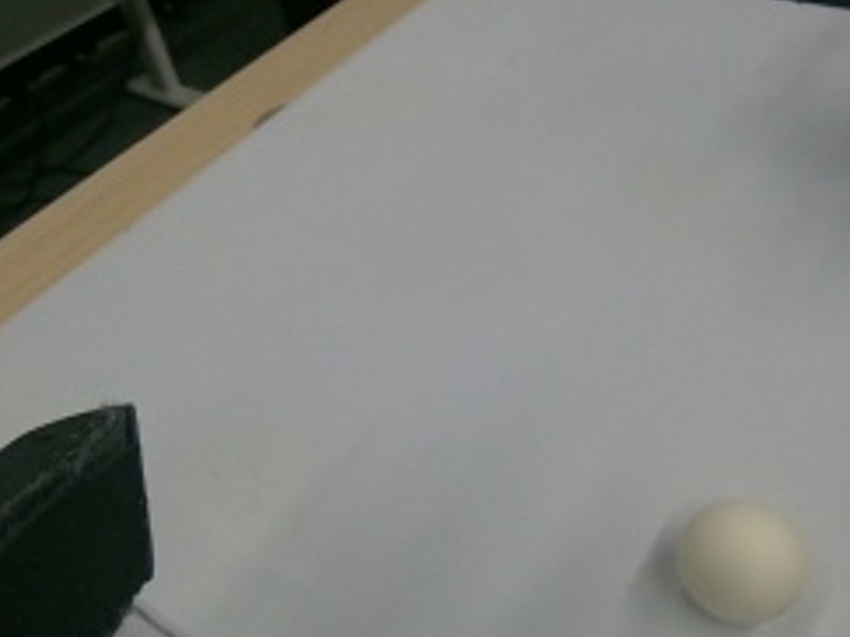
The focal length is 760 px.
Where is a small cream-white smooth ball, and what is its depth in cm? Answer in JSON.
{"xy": [743, 551], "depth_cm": 24.0}
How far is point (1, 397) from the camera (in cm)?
36.6
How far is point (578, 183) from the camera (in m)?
0.429
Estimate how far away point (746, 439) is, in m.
0.309
